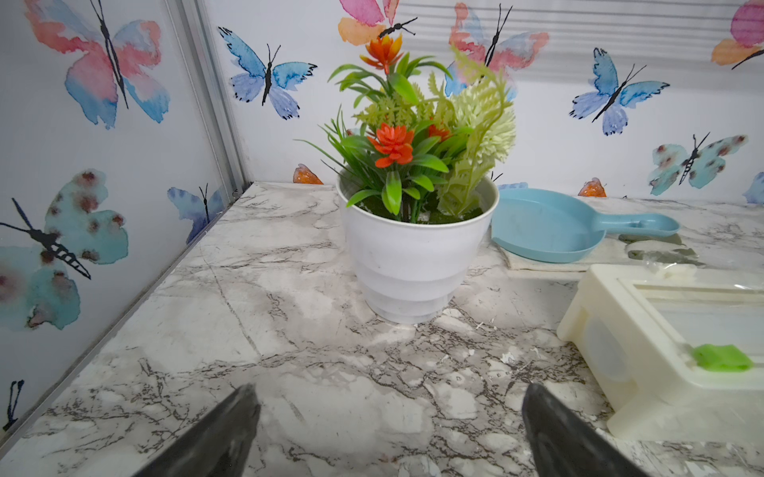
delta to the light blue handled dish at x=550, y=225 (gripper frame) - right: 0.230 m, down: 0.060 m, forward: 0.282 m
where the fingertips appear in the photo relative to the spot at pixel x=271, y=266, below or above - below
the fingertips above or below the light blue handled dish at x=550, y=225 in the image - below
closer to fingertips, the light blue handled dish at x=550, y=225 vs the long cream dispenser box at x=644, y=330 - the long cream dispenser box
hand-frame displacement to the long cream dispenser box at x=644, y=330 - right: 0.160 m, down: 0.032 m, forward: 0.062 m
